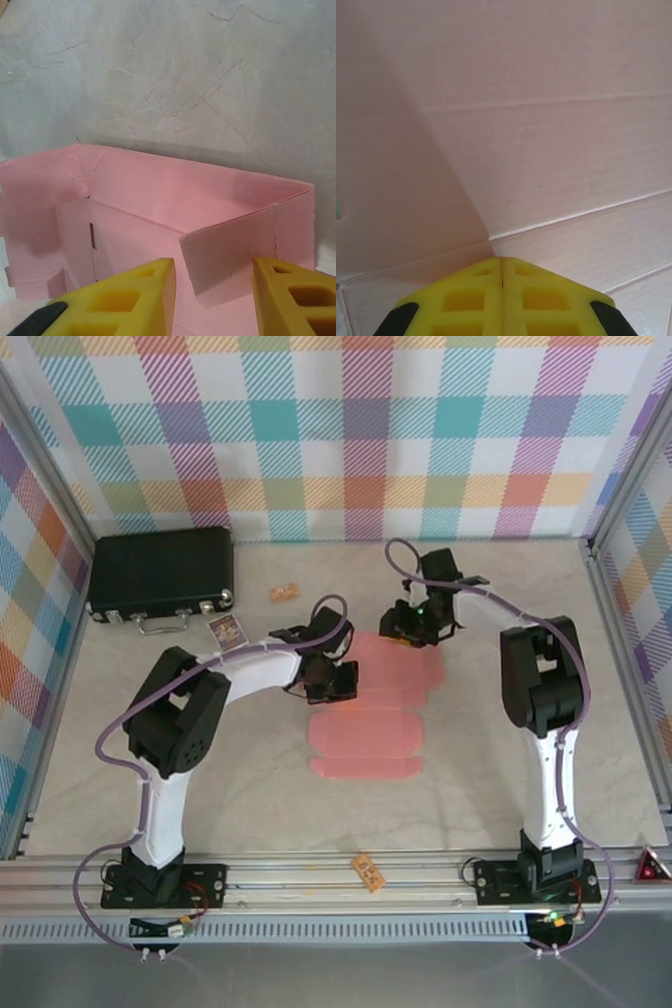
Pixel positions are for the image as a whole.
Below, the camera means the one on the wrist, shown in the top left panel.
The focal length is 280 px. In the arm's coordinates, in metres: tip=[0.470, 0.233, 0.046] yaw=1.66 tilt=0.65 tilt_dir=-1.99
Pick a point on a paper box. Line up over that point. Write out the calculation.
Paper box: pixel (247, 224)
Spot straight below the gripper: (213, 272)
Offset right in the image ≈ 0.010 m
Offset up in the image ≈ 0.017 m
Image right, in the arm's axes = (cos(yaw), sin(yaw)) = (cos(1.66), sin(1.66)) = (-0.089, 0.996)
Image up, in the arm's axes = (-sin(yaw), cos(yaw)) = (-0.996, -0.089)
Move = offset right * image right + offset up * image up = 0.010 * (-0.089, 0.996) + 0.017 * (-0.996, -0.089) = (-0.018, 0.008) m
New position = tip + move = (0.470, 0.233) + (-0.018, 0.008) = (0.452, 0.241) m
Length of the move = sqrt((-0.018)^2 + 0.008^2) = 0.01970 m
Lined up before the move (within 0.02 m)? 0.01970 < 0.02, so yes
